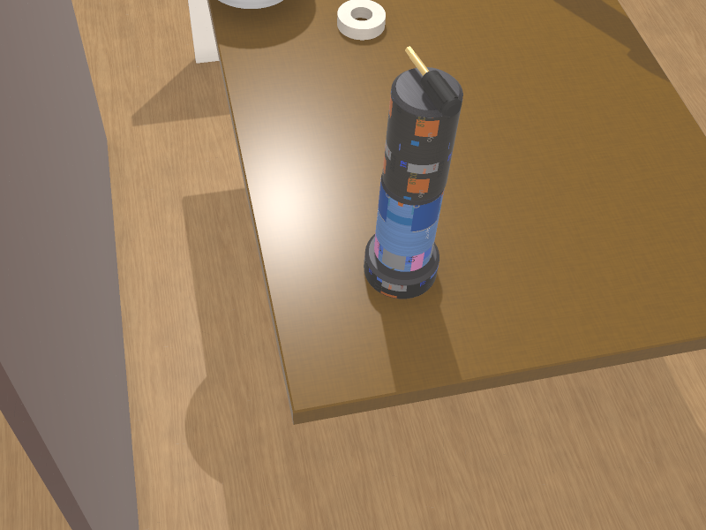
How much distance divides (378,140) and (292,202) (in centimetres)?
15.4

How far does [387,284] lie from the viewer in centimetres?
97.2

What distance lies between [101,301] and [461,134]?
2.121 feet

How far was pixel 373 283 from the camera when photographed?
98.9cm

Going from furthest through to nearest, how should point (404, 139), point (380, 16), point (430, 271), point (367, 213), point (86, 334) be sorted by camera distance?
point (380, 16) > point (86, 334) > point (367, 213) > point (430, 271) > point (404, 139)

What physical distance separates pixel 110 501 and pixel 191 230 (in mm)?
757

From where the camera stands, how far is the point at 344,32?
4.146 ft

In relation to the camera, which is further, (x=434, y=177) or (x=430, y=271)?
(x=430, y=271)

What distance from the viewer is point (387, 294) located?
98.6 cm

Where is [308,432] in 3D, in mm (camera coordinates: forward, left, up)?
(1562, 80, -299)

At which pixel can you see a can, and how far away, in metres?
(405, 230), 0.910 metres

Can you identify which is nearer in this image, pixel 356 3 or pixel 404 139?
pixel 404 139

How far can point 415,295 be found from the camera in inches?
38.88

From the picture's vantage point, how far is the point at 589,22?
1311mm

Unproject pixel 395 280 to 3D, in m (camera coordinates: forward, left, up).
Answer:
(0.966, -0.047, -0.017)

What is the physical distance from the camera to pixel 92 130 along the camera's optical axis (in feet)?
5.521

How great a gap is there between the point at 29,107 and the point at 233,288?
77.2 centimetres

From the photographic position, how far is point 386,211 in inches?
35.53
